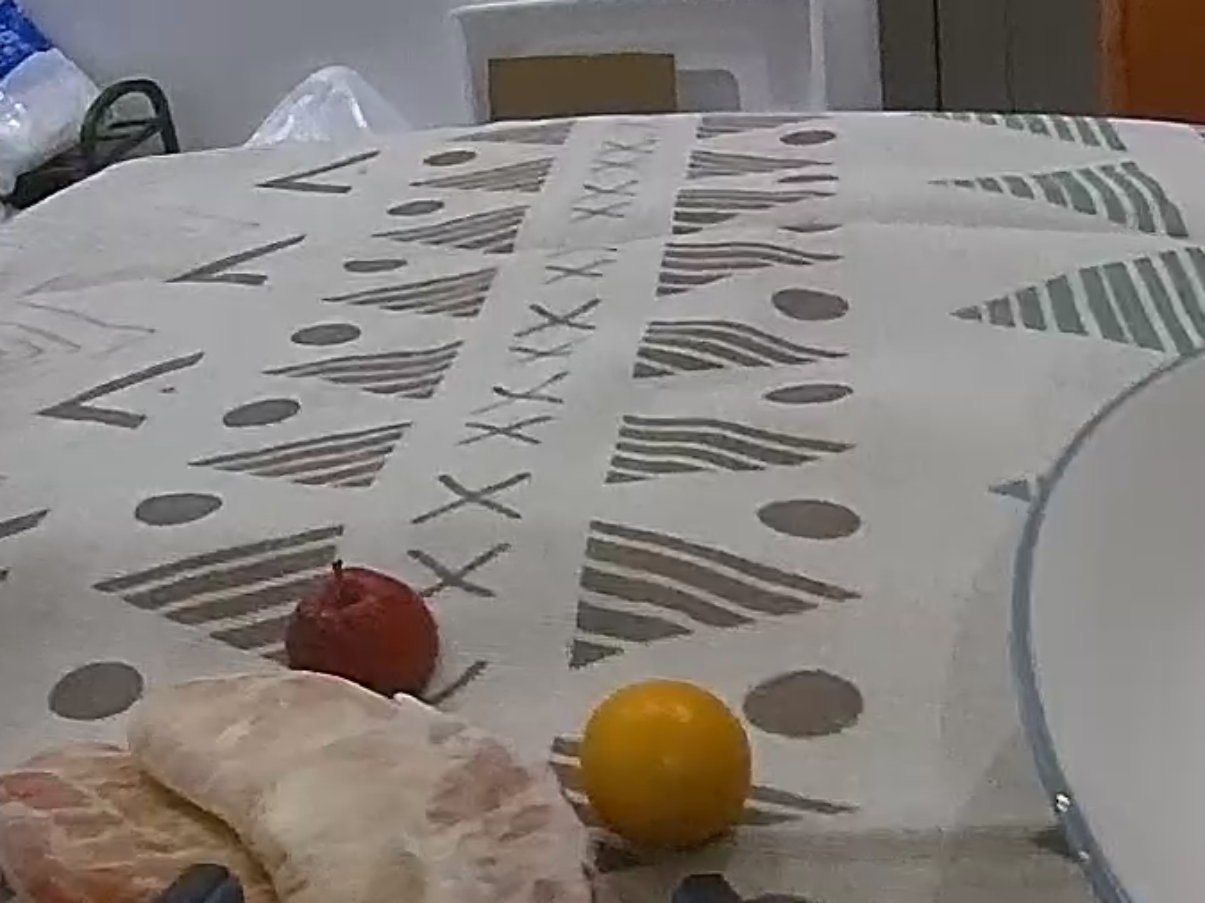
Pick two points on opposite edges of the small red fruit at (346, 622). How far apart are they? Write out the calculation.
True size ≈ 2.5 cm
Edges: (295, 608), (438, 648)
Size in pixels = √((438 - 295)² + (648 - 608)²) = 148 px
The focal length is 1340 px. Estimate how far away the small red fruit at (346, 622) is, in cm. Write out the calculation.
Depth = focal length × true size / size in pixels = 1340 × 2.5 / 148 = 22.6 cm
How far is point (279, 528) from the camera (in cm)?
26.5
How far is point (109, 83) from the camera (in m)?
1.897
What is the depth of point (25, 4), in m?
1.853
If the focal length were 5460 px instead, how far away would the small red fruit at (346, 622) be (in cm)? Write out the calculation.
Depth = focal length × true size / size in pixels = 5460 × 2.5 / 148 = 92.2 cm
